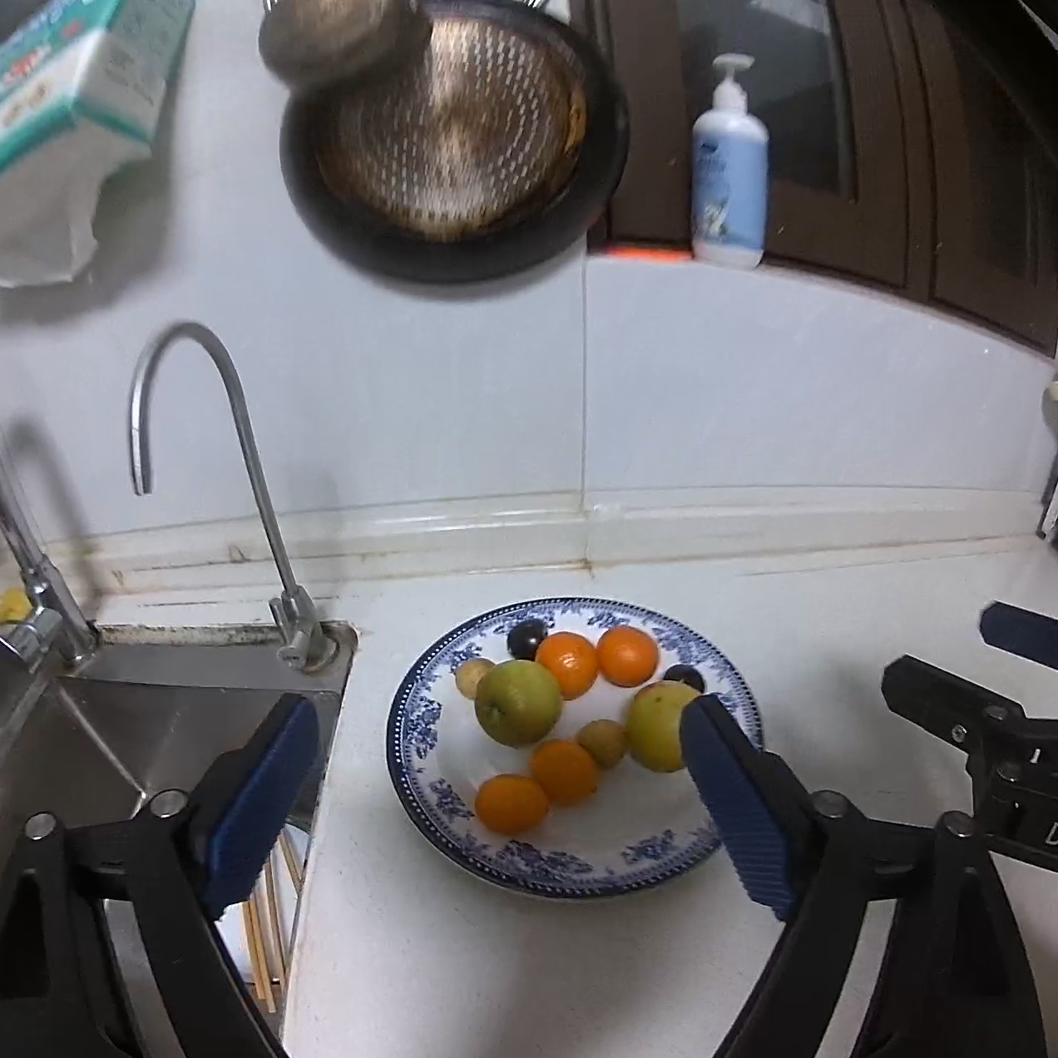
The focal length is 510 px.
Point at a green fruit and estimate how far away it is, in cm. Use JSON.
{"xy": [521, 700], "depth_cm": 26.1}
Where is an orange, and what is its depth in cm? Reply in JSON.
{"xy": [567, 655], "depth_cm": 29.4}
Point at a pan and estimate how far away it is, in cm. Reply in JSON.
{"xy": [470, 163], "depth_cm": 23.1}
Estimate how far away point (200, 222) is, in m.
0.265
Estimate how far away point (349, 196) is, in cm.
24.3
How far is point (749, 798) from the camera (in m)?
0.078
